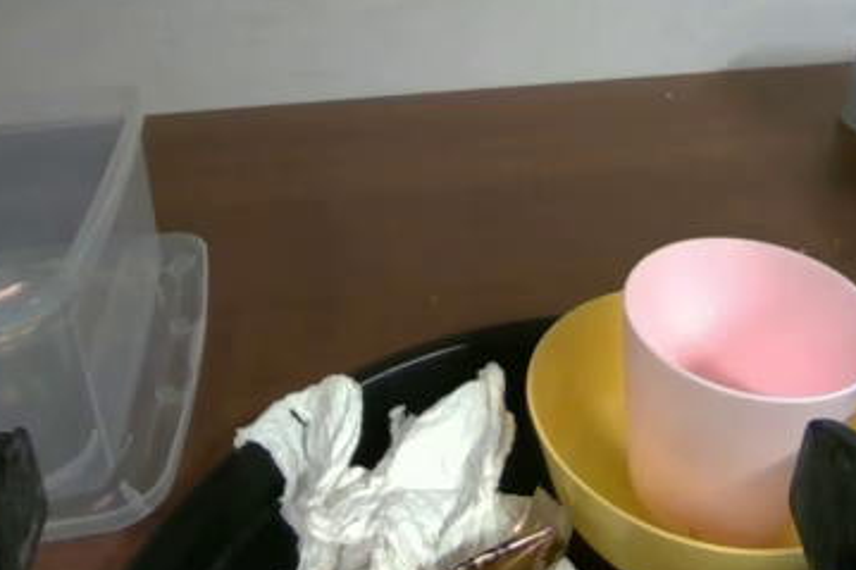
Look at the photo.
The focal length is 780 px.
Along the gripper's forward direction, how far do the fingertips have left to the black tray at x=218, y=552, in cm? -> 11.5 cm or so.
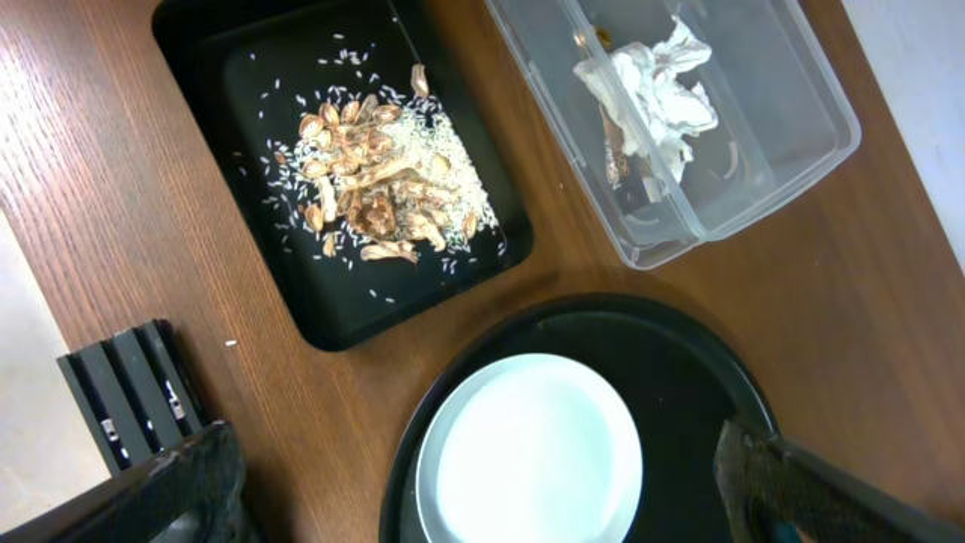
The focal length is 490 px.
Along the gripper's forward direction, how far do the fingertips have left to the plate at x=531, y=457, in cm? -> 22.0 cm or so.
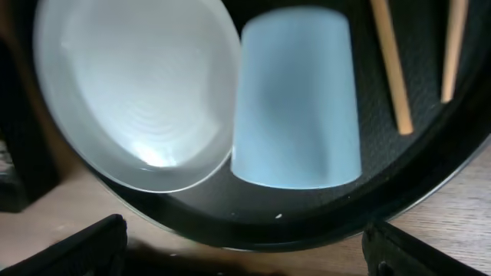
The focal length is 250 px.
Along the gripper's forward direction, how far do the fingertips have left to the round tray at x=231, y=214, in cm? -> 10.7 cm or so.
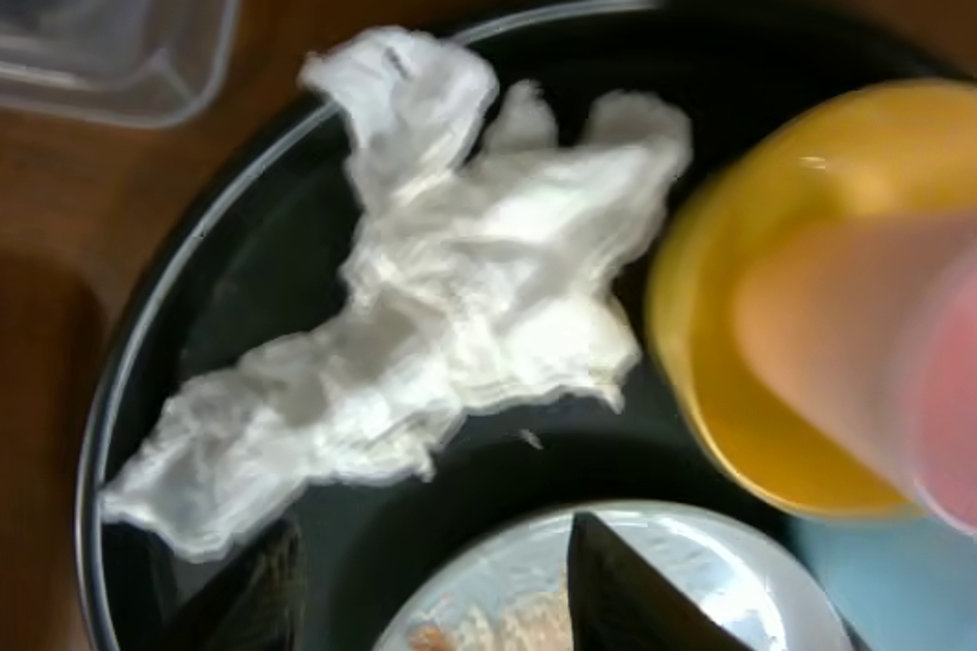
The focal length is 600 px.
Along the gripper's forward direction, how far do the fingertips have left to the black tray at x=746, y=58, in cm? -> 14.0 cm or so.
